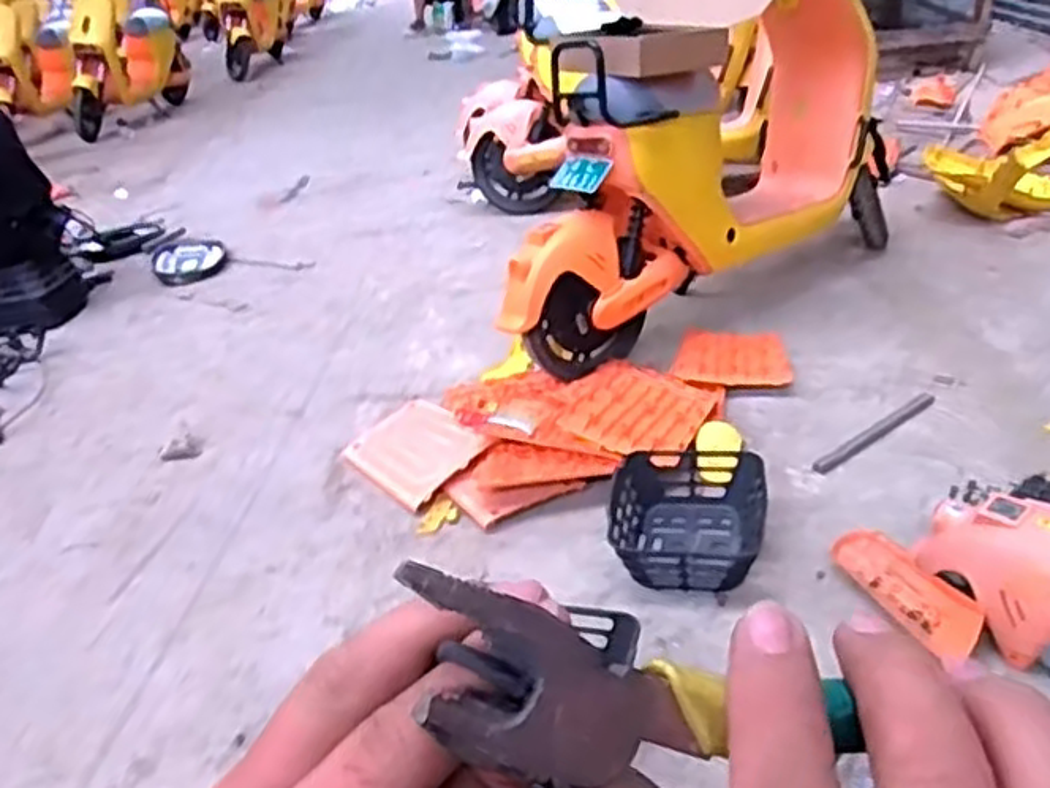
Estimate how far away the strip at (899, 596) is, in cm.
166.5
